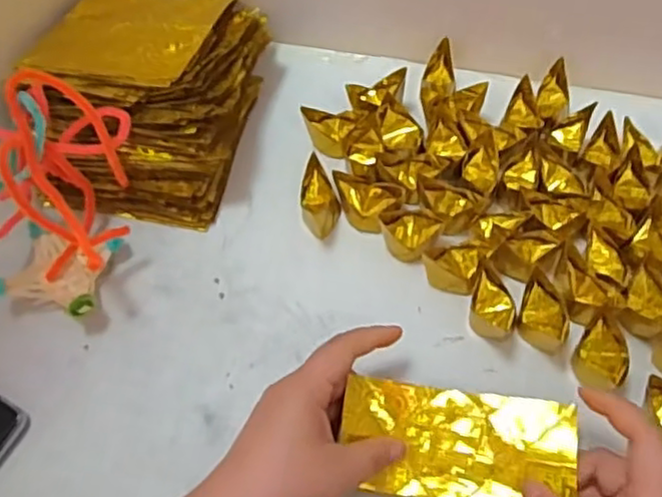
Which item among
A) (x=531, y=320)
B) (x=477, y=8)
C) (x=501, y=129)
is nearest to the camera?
(x=531, y=320)

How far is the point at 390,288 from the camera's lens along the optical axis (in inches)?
20.83

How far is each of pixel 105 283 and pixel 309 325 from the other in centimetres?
16.7

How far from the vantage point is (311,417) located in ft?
1.351

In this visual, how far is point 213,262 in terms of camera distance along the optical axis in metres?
0.545

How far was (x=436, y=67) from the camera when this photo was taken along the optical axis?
588mm

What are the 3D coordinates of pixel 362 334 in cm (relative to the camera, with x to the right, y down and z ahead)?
(2.1, 5.5, 44.9)

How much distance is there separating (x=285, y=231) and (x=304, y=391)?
0.169 m

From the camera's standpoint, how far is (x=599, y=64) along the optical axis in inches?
26.57

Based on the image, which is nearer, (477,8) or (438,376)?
(438,376)

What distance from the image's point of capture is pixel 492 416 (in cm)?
45.1

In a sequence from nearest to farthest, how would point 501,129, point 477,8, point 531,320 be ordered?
point 531,320 → point 501,129 → point 477,8

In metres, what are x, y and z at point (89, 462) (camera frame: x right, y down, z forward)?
(-0.166, 0.146, 0.483)

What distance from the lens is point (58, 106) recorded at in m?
0.536

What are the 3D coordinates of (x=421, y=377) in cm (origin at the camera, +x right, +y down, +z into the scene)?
(6.5, 9.1, 49.3)

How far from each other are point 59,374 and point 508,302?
33.3 cm

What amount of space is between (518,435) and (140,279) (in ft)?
0.996

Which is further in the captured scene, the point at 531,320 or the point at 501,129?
the point at 501,129

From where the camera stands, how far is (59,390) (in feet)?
1.654

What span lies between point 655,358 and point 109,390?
391mm

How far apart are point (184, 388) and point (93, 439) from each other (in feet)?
0.228

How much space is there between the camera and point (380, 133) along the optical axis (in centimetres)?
56.1

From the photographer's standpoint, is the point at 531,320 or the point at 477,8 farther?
the point at 477,8
